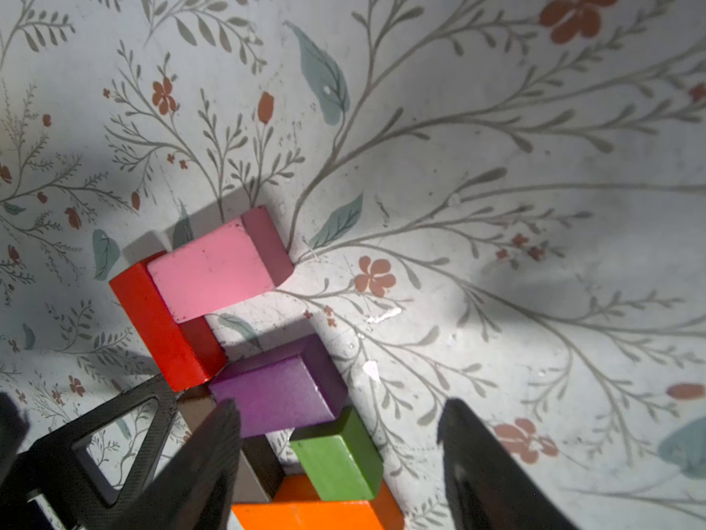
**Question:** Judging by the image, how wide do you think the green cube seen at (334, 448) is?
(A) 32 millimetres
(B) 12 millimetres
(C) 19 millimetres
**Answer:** (A) 32 millimetres

